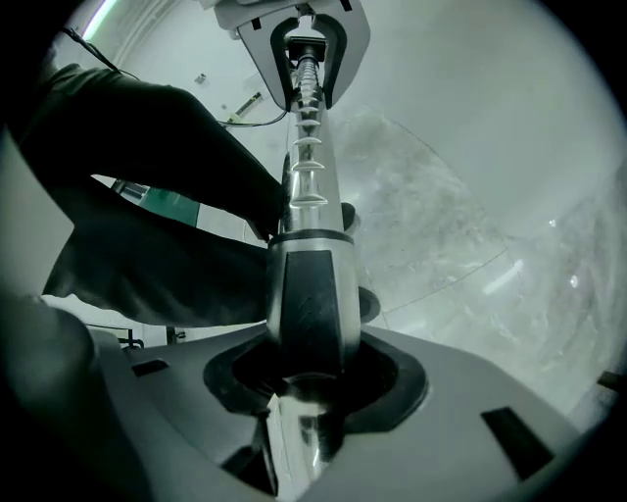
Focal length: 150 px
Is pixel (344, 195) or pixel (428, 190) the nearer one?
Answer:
Pixel (428, 190)
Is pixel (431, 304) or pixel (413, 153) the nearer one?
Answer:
Pixel (431, 304)
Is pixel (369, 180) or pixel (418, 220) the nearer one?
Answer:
Pixel (418, 220)
